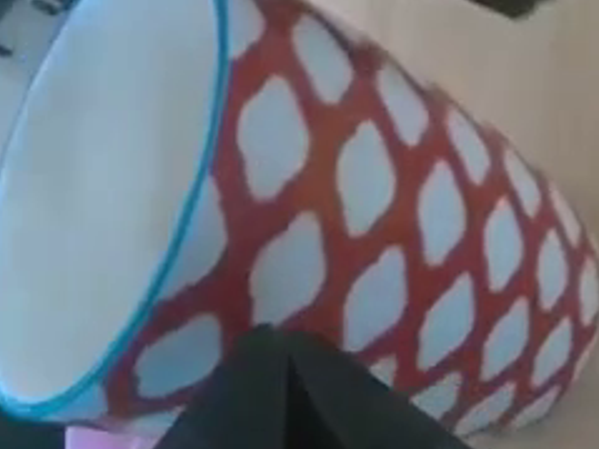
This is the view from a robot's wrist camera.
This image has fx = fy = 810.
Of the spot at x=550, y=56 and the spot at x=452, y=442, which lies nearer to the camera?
the spot at x=452, y=442
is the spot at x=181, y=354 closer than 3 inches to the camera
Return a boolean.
false
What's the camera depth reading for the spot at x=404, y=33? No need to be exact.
10 inches
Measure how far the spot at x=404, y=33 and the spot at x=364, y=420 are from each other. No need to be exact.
7 inches
